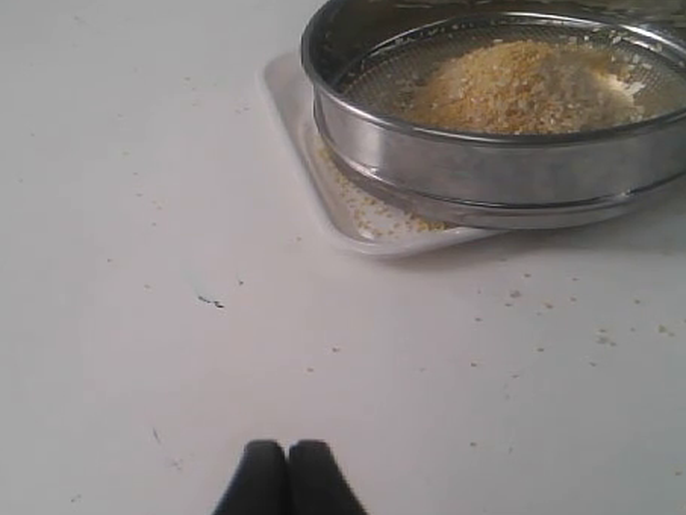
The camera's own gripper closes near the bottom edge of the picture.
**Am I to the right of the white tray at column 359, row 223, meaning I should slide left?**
no

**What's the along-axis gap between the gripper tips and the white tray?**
0.24 m

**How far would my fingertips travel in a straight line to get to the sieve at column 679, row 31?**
0.38 m

